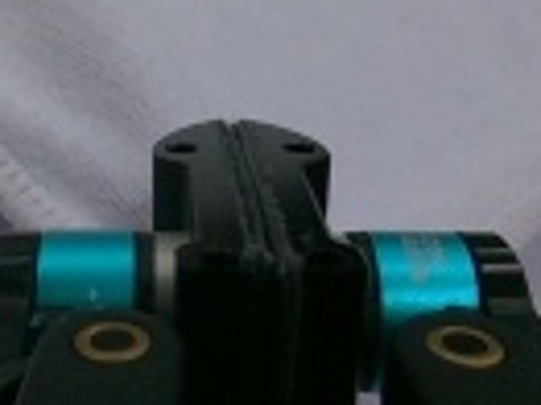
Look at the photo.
Looking at this photo, what's the depth of point (x=311, y=18)? 21.0 cm
Along the viewing direction, how far away is point (x=43, y=26)? 17.5 cm
How far is point (x=109, y=97) from where the picture was taken? 16.9 cm
